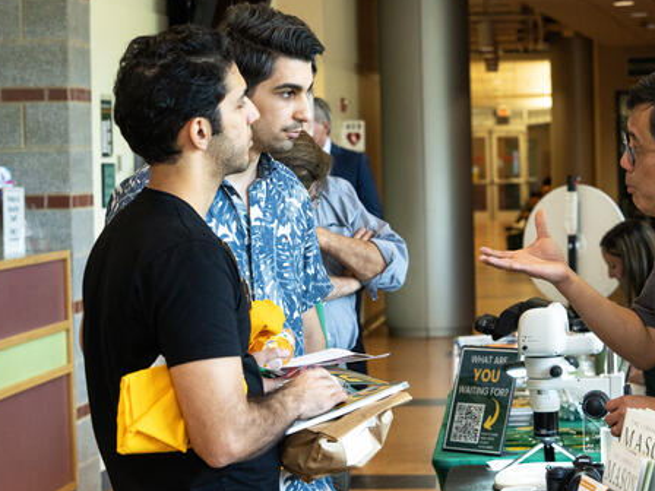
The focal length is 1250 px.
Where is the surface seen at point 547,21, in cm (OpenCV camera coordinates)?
(354, -361, 2004)

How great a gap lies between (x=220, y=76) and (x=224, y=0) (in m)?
5.48

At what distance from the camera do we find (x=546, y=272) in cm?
271

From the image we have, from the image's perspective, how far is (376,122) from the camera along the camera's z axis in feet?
45.4

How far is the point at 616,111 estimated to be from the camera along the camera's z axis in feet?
67.5

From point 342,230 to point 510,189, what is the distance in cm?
3026

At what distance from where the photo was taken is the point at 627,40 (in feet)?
61.1

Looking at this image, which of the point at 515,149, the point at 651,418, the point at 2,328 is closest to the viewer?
the point at 651,418

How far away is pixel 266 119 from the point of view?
257cm

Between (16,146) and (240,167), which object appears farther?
(16,146)

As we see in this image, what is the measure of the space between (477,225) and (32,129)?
83.7 feet

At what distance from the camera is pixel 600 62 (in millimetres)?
20444

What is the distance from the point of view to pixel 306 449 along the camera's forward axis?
6.85 ft

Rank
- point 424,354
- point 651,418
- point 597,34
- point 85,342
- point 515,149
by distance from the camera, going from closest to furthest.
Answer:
point 651,418, point 85,342, point 424,354, point 597,34, point 515,149

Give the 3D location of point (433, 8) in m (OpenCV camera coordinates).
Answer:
(1.00, -2.24, 11.79)

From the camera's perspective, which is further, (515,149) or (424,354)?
(515,149)

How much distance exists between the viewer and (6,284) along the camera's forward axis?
17.6 ft

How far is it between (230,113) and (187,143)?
0.09m

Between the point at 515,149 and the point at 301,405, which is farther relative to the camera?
the point at 515,149

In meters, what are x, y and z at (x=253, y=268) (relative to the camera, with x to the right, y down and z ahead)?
(-0.15, 0.05, 2.57)

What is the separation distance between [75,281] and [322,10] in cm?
565

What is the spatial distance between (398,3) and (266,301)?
991 cm

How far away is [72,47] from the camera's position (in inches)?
232
